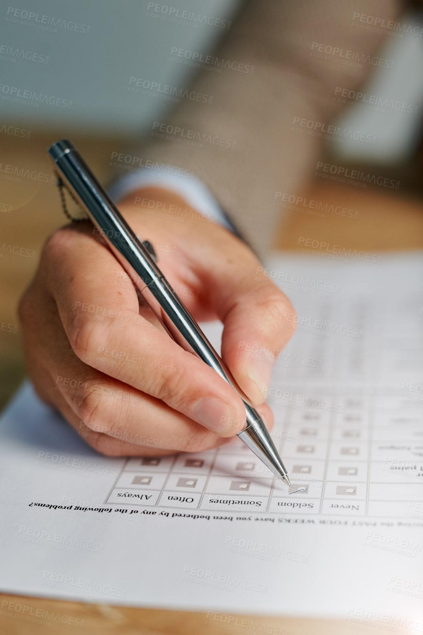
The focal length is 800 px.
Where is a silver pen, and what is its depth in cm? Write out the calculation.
Pixel: (155, 289)
Edge pixels: (53, 144), (289, 482)
Size in pixels = √((289 − 53)² + (482 − 144)²) = 412 px
True size ≈ 12.3 cm
Distance from the camera = focal length × true size / size in pixels = 800 × 12.3 / 412 = 23.9 cm
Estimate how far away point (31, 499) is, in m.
0.228
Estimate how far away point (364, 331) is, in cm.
29.8
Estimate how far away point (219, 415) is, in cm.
22.0
